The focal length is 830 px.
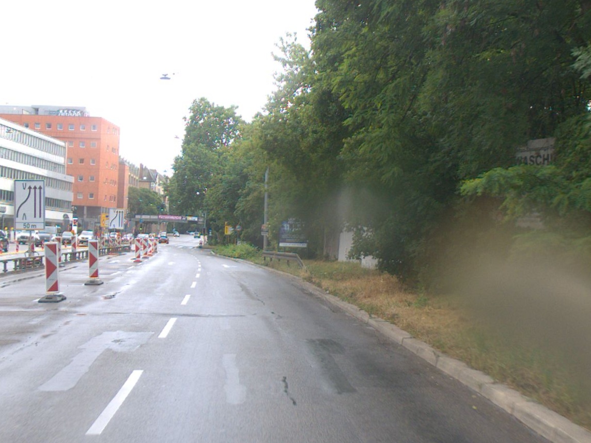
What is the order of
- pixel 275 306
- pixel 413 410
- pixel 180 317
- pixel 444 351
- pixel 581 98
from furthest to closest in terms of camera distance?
pixel 581 98
pixel 275 306
pixel 180 317
pixel 444 351
pixel 413 410

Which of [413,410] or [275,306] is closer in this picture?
[413,410]

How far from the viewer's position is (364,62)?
18.6 metres

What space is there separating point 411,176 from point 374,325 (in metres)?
4.10

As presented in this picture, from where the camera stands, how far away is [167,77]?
1650 inches

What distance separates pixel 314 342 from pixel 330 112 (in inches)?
480

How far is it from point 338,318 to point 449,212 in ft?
15.2

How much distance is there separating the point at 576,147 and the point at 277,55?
2998 centimetres

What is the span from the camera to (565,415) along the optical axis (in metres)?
6.80

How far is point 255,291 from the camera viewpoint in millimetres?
22991

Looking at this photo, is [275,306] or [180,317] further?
[275,306]

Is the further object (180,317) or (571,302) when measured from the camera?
(180,317)

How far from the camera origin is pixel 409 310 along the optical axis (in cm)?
1531

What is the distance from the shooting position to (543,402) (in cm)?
733

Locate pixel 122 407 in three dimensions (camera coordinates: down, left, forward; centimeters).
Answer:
(157, 153, 736)

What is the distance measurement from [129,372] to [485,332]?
4.25 m

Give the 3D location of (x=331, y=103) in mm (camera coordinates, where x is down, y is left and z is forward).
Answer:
(-3075, -985, 22900)

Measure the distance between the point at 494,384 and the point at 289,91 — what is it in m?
35.6

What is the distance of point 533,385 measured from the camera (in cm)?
813

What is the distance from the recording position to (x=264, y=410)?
7287 mm

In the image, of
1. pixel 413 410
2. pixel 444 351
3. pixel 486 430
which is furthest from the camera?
pixel 444 351

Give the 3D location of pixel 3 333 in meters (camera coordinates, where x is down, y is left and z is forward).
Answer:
(1.60, 4.38, 12.37)

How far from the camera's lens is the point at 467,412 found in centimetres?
742
